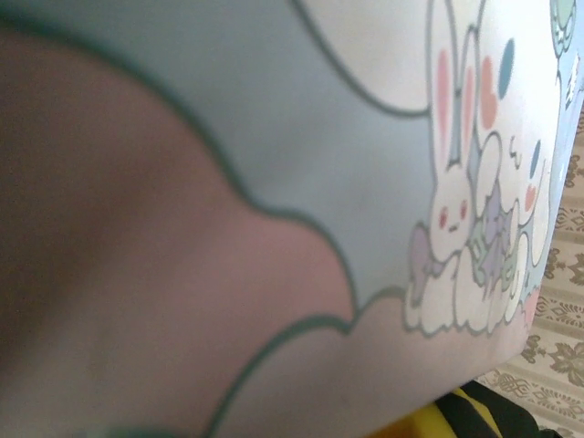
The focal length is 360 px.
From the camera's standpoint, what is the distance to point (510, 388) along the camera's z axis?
573 mm

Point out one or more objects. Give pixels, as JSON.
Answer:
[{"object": "white rabbit", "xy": [456, 247]}]

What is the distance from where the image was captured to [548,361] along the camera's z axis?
0.542 meters

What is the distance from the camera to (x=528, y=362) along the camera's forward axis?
0.559 metres

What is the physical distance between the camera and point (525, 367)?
22.11 inches
